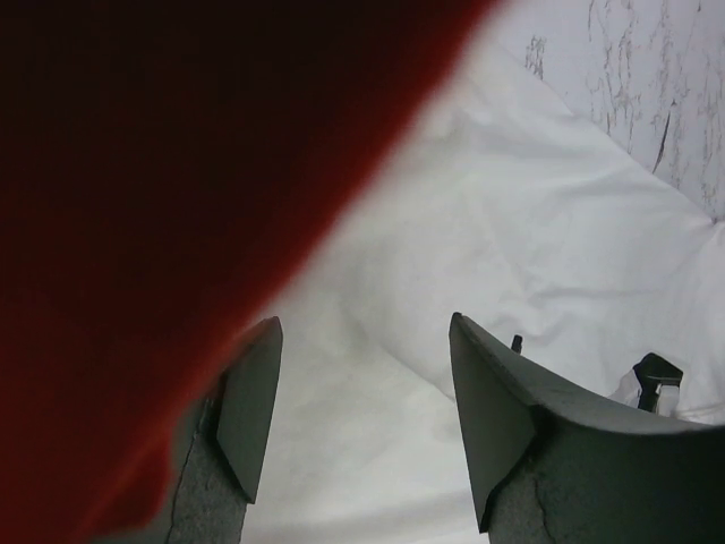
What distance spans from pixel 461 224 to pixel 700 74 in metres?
0.289

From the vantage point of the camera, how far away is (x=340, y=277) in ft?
0.689

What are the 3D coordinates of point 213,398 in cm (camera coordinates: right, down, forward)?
(-3.0, 2.4, 8.6)

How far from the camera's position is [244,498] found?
10.6cm

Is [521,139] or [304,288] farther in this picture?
[521,139]

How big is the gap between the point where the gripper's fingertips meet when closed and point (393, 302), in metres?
0.079

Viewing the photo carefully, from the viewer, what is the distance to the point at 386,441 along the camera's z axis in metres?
0.232

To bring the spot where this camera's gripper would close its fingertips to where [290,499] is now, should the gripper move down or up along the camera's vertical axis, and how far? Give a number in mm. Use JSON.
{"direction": "down", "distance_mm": 87}

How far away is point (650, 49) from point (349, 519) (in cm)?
37.9

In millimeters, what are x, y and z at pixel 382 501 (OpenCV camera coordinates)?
(7, 120, 234)

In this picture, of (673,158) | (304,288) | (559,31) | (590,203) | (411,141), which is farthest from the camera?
(673,158)

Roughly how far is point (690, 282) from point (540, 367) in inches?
14.52

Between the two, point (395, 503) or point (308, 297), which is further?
point (395, 503)

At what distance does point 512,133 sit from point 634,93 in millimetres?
135

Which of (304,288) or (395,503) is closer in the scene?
(304,288)

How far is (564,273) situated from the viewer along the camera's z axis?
291 mm

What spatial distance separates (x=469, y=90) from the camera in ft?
0.788

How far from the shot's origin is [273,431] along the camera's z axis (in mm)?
199

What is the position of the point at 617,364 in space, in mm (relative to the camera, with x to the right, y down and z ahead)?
(188, 68, 332)

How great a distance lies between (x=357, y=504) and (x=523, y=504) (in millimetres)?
169

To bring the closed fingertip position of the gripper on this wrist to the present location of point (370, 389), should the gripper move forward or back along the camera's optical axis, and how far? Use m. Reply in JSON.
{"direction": "forward", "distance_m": 0.075}

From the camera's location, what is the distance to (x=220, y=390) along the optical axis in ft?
0.294

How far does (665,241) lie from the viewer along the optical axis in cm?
34.9

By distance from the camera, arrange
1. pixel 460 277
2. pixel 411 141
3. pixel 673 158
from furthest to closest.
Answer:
pixel 673 158
pixel 460 277
pixel 411 141

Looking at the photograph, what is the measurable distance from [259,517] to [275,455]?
29 mm

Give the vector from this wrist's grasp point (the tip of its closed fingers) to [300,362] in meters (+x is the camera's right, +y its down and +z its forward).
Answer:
(-0.030, 0.022, 0.054)

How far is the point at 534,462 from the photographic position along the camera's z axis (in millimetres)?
74
